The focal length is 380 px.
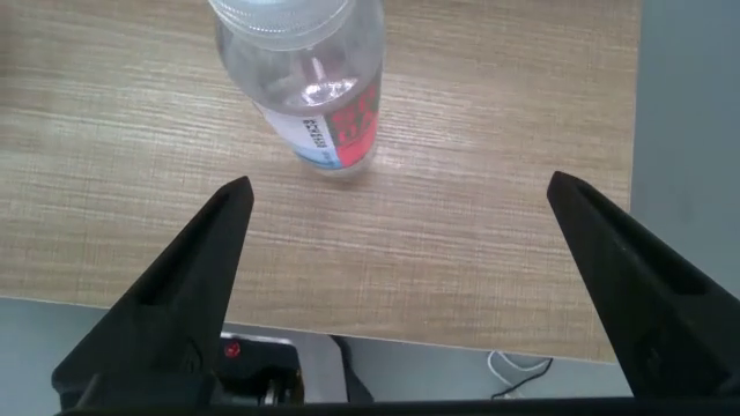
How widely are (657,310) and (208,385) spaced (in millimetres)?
87

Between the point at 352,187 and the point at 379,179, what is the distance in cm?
2.1

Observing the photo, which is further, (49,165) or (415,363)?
(415,363)

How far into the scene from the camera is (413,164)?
28.2 cm

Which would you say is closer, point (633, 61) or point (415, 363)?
point (633, 61)

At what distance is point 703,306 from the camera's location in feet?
0.23

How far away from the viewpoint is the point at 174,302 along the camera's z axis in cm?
7.6

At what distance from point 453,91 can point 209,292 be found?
24.6 centimetres

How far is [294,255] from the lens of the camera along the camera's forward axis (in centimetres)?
27.7

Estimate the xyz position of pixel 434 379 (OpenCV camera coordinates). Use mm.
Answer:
(177, 474, 1035)

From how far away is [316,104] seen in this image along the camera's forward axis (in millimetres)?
121

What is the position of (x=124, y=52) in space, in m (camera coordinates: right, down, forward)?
(-0.186, -0.118, 0.284)

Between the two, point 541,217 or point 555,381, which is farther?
point 555,381

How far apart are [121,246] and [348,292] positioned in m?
0.17

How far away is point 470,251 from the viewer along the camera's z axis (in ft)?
0.92

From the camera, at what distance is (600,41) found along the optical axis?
292 mm

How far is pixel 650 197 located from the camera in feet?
3.37

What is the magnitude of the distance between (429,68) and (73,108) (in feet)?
0.89

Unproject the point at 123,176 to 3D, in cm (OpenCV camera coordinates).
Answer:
(-18.3, -2.3, 27.8)

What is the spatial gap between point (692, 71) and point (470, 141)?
1.21m

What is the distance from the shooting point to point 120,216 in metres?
0.28

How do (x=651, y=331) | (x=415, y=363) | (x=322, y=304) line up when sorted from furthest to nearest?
(x=415, y=363), (x=322, y=304), (x=651, y=331)

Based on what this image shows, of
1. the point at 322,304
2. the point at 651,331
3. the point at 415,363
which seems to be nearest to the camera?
the point at 651,331
